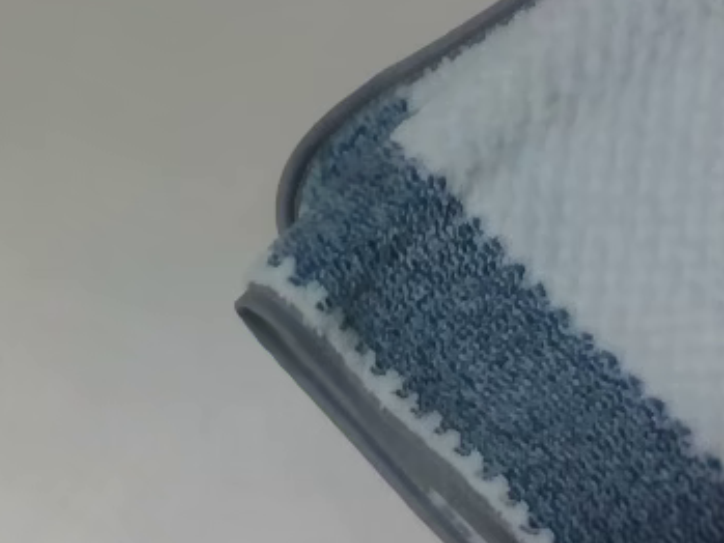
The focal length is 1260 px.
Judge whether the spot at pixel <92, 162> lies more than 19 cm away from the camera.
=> Yes.
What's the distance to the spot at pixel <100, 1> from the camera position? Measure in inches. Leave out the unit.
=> 16.0
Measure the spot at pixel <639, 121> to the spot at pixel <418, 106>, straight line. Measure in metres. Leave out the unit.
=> 0.059
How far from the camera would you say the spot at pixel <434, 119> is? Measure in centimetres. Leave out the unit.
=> 33.8
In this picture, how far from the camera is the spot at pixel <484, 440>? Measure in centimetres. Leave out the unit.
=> 30.6
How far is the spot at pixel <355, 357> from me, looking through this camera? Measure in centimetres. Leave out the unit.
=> 32.0
